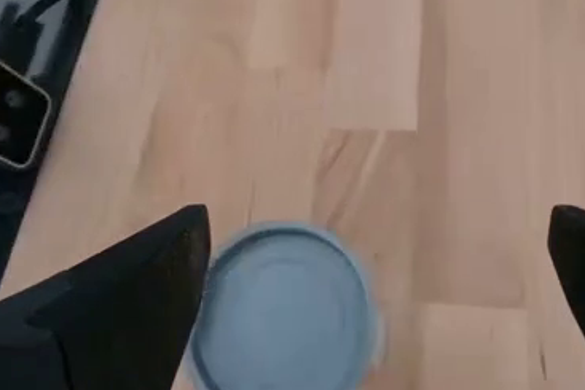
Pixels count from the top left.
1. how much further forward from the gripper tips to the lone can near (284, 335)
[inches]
1.3
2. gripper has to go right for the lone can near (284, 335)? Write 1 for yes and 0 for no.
0
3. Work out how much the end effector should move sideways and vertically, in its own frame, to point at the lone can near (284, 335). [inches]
left: 1.1, down: 2.4
